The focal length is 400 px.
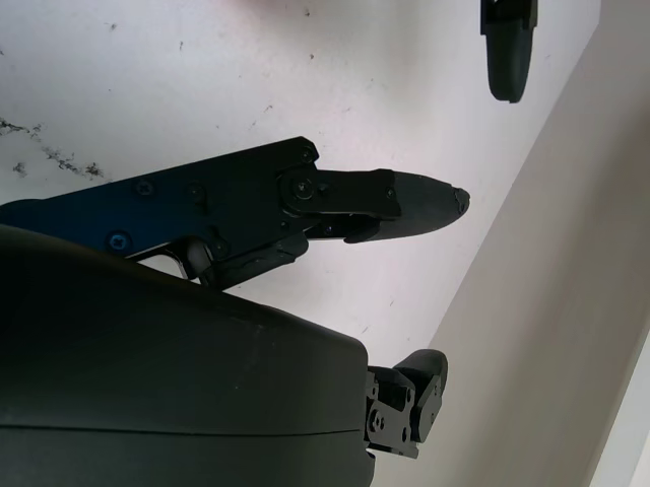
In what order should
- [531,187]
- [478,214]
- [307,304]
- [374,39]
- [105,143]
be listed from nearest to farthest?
1. [105,143]
2. [374,39]
3. [307,304]
4. [478,214]
5. [531,187]

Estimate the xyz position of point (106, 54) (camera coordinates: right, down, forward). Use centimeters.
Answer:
(-10.1, -8.5, 17.5)

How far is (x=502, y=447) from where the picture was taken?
24.09 inches

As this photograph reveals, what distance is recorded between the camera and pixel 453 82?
0.427m

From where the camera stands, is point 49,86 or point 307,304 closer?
point 49,86

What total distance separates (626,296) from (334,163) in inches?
24.04

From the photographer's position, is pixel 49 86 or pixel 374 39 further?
pixel 374 39

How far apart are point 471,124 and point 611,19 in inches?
21.89

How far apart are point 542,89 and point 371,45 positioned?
0.491 meters

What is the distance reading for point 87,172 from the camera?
0.185 metres

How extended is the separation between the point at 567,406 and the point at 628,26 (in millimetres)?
729

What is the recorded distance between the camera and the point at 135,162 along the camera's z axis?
201 mm

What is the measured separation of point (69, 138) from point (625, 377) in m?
0.687

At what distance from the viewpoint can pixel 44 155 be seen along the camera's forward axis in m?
0.170

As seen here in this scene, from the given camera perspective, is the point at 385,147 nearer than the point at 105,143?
No

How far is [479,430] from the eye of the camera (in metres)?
0.620

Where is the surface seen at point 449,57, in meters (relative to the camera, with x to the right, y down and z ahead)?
(0.118, -0.191, 0.403)

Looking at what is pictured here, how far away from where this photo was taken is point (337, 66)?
0.288m

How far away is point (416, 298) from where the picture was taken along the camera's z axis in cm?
54.3

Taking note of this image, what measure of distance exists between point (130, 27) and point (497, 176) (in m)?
0.568

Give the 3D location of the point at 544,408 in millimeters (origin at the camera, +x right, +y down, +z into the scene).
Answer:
(331, 257, 620)

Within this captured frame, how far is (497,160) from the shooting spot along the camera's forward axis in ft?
1.984

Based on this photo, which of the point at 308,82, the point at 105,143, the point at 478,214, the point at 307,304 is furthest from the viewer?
the point at 478,214
